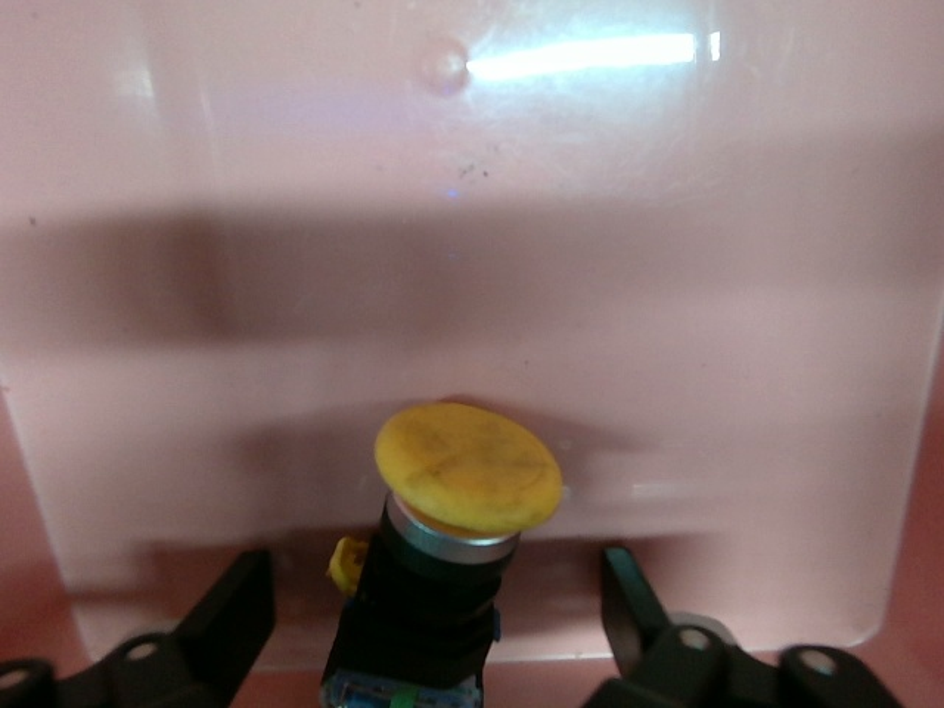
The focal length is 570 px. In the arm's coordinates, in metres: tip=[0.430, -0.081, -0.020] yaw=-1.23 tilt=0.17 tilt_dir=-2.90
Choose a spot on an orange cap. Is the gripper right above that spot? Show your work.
Orange cap: pixel (468, 469)
Going straight down, the gripper lands at: (437, 564)
Error right in the picture: about 0.011 m
Error up in the picture: about 0.048 m
Picture right, in the arm's axes = (cos(yaw), sin(yaw)) = (cos(-1.23), sin(-1.23)) = (0.334, -0.942)
Picture up, in the arm's axes = (-sin(yaw), cos(yaw)) = (0.942, 0.334)
Move = error right * picture right + error up * picture up = 0.011 * (0.334, -0.942) + 0.048 * (0.942, 0.334) = (0.049, 0.006) m
Goal = tip + move = (0.430, -0.081) + (0.049, 0.006) = (0.479, -0.075) m
Distance to move = sqrt(0.049^2 + 0.006^2) = 0.049 m
Lined up (within 0.02 m)? 0.049 >= 0.02, so no
